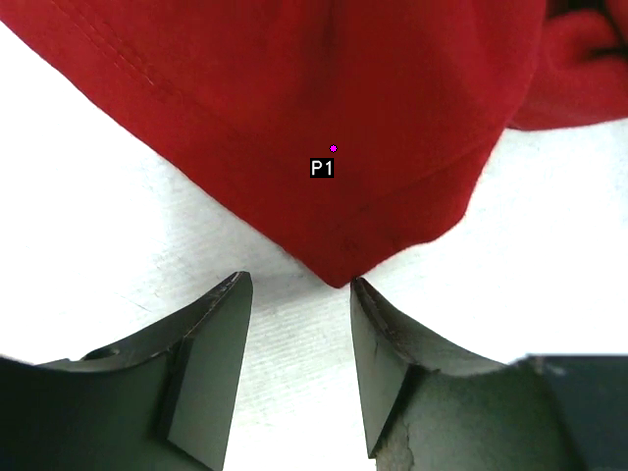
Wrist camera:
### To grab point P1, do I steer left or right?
right

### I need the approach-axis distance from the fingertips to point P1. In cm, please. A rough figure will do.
2

